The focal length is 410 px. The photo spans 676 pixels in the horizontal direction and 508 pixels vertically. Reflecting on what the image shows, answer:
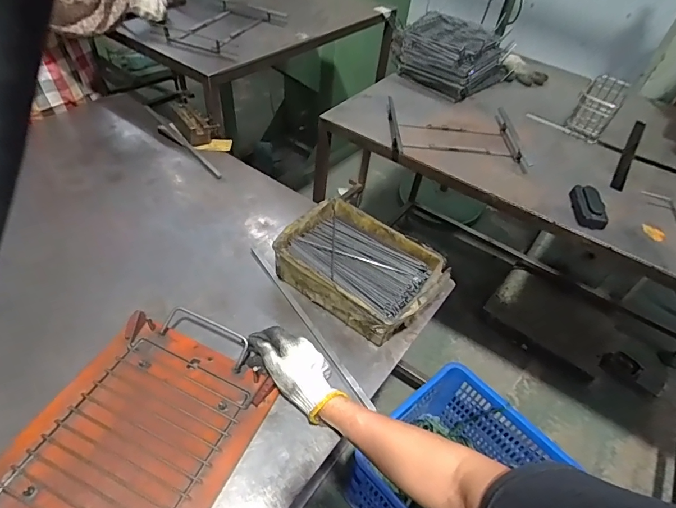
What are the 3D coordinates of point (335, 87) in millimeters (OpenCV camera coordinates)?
(-12, -760, 1965)

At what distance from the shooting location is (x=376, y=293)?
2.094 ft

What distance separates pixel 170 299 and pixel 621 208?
0.821 metres

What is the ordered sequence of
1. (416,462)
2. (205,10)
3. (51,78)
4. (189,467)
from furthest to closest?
1. (205,10)
2. (51,78)
3. (189,467)
4. (416,462)

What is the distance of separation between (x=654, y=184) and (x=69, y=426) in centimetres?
122.4

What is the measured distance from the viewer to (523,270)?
67.42 inches

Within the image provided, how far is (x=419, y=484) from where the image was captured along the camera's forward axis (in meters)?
0.417

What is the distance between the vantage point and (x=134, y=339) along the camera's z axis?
578 mm

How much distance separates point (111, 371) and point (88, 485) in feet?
0.478

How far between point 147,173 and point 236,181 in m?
0.179

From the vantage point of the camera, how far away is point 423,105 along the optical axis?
1065mm

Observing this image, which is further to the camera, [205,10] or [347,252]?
[205,10]

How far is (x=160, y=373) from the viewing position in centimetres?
55.0

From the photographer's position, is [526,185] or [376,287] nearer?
[376,287]

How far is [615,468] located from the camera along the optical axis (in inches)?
47.32

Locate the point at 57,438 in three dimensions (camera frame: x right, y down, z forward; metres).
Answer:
(-0.340, 0.224, 0.478)

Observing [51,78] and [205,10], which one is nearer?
[51,78]

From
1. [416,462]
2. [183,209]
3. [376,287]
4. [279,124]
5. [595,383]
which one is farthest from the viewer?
[279,124]

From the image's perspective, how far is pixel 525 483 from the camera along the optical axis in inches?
12.38

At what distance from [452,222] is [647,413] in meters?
0.976

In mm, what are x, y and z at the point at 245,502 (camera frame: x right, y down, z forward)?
(-112, 300, 471)

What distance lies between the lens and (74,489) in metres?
0.442

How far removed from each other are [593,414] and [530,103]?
1.018m
